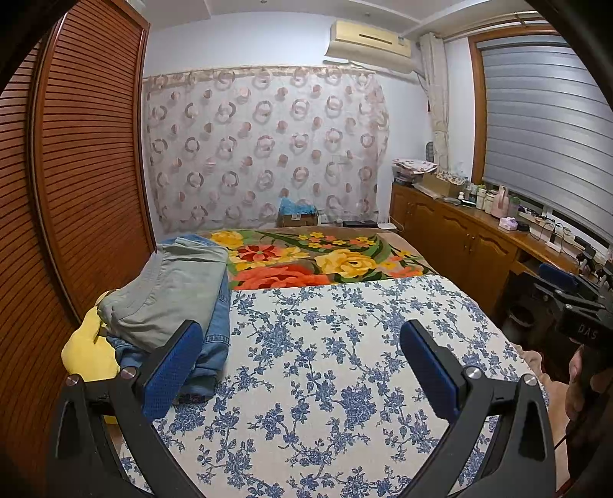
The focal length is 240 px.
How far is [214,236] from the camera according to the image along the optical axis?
4.598 ft

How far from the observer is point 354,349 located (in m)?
0.351

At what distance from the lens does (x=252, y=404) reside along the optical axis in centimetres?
26.1

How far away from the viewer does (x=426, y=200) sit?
1.691 metres

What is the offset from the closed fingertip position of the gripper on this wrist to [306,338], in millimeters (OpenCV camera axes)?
(9, 96, 242)

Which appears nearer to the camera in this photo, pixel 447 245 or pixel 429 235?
pixel 447 245

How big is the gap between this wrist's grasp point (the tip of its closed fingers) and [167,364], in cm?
7.6

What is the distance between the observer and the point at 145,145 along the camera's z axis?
1633 mm

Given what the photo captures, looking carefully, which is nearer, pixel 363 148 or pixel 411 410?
pixel 411 410

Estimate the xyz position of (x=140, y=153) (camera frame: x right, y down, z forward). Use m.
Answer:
(-0.832, -0.545, 0.942)

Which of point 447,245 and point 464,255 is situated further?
point 447,245

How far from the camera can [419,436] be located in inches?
8.12

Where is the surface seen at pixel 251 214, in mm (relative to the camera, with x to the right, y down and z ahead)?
(-448, -397, 2094)

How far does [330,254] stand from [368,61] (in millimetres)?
1805

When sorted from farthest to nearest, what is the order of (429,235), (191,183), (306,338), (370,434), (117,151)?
1. (191,183)
2. (429,235)
3. (117,151)
4. (306,338)
5. (370,434)

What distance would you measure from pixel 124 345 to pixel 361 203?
2.180m

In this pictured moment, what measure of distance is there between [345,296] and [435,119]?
2.129 m

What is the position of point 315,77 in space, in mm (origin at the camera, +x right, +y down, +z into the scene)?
(124, -1557, 1608)

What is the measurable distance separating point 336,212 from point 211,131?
1349 mm

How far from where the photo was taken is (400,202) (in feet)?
6.794

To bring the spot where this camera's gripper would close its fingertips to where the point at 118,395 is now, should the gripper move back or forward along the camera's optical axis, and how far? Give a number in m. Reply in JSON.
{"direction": "back", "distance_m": 0.082}

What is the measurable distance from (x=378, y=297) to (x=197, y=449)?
1.391 feet

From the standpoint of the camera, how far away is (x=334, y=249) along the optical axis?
51.71 inches

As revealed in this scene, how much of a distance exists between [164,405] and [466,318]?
0.523 metres

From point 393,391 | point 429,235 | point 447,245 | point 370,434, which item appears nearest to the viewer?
point 370,434

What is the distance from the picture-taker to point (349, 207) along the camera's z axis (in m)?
2.152

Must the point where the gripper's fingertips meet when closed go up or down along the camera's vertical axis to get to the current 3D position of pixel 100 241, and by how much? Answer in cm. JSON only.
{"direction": "up", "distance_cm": 10.0}
